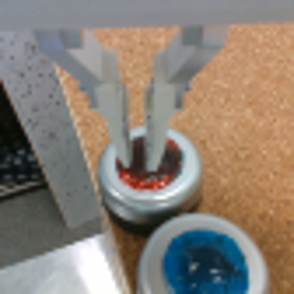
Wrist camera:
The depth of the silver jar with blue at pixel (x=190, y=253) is 18.9 cm.
